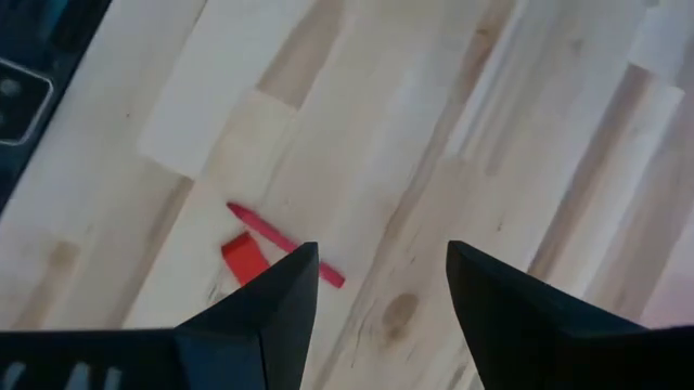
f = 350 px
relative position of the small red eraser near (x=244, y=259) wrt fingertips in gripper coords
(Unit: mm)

78 mm to the left, then 57 mm down, then 94 mm forward.

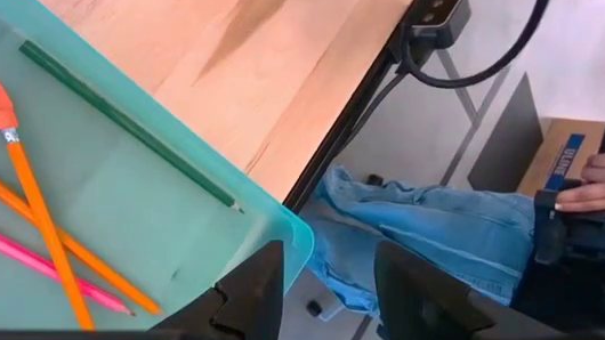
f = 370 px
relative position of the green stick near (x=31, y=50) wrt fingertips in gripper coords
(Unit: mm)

159 mm to the left, then 61 mm up, then 118 mm forward.

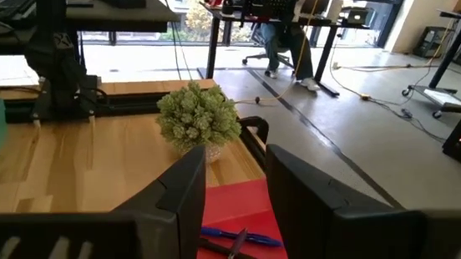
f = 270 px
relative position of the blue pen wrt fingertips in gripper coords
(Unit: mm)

58 mm to the right, then 252 mm down, then 198 mm forward.

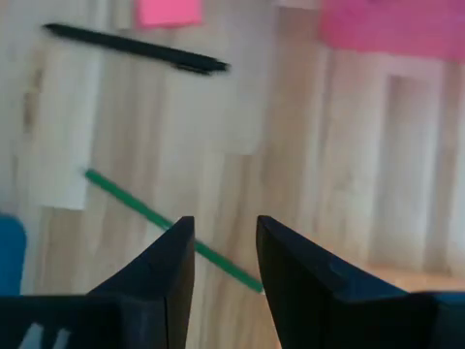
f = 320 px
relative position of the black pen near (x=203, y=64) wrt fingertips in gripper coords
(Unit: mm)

7 mm to the left, then 51 mm up, then 161 mm forward.

